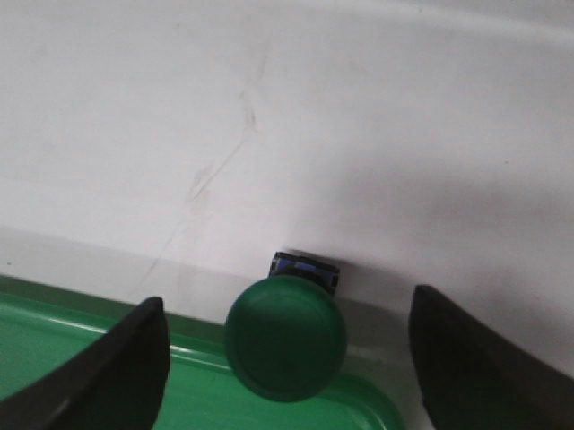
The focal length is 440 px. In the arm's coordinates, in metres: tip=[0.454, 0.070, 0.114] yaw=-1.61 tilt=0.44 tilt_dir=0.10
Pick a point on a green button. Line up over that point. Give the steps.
Green button: pixel (285, 338)
Going straight down, the gripper lands at: (300, 310)
Offset right in the picture ≈ -0.005 m
Offset up in the picture ≈ -0.008 m
Picture right, in the arm's axes = (cos(yaw), sin(yaw)) = (cos(-1.61), sin(-1.61)) = (-0.039, -0.999)
Picture up, in the arm's axes = (-sin(yaw), cos(yaw)) = (0.999, -0.039)
Move = offset right × picture right + offset up × picture up = -0.005 × (-0.039, -0.999) + (-0.008) × (0.999, -0.039) = (-0.008, 0.005) m
New position = tip + move = (0.454, 0.070) + (-0.008, 0.005) = (0.446, 0.075) m
Distance to move = √((-0.008)² + 0.005²) = 0.009 m
Lined up before the move (within 0.02 m)? 0.009 < 0.02, so yes
